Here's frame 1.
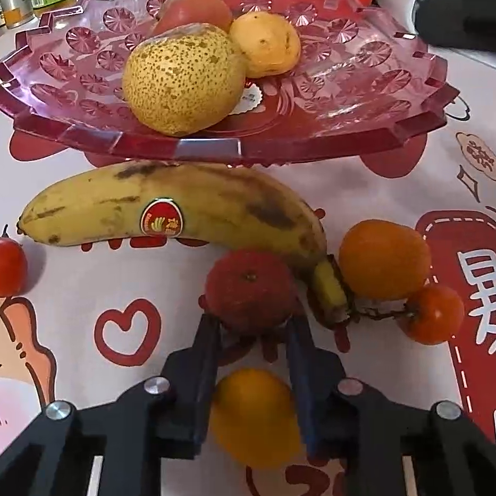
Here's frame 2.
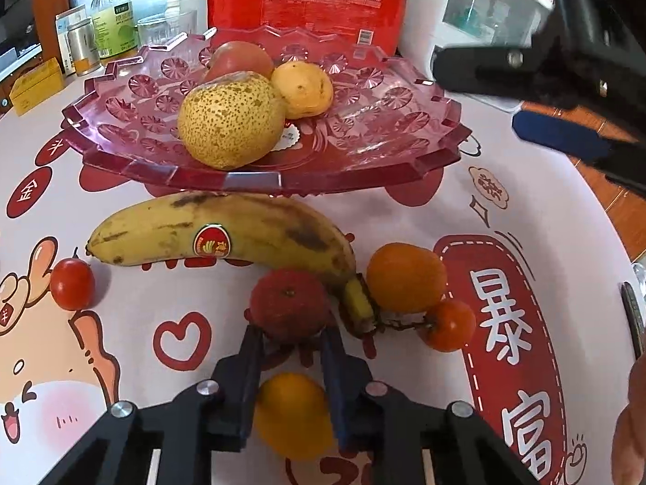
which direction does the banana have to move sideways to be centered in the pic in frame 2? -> right
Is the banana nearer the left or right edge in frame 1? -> left
